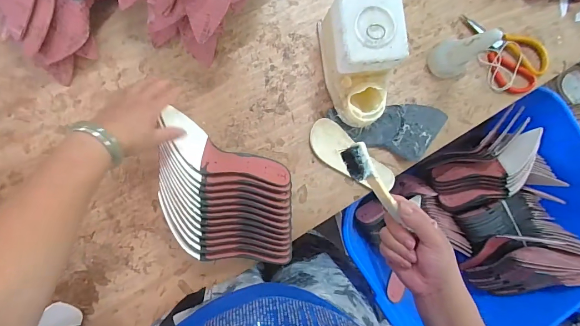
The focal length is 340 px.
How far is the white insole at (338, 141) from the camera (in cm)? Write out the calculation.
Endpoints: (312, 124), (389, 190)
Real size ≈ 18.5 cm
Apparent size = sqrt((389 - 312)^2 + (190 - 124)^2) = 101 px
Distance from the camera = focal length * real size / apparent size = 340 * 18.5 / 101 = 62.3 cm
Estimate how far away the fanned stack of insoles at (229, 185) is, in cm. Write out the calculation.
Endpoints: (196, 122), (196, 259)
Real size ≈ 23.1 cm
Apparent size = 259 - 122 = 137 px
Distance from the camera = focal length * real size / apparent size = 340 * 23.1 / 137 = 57.3 cm
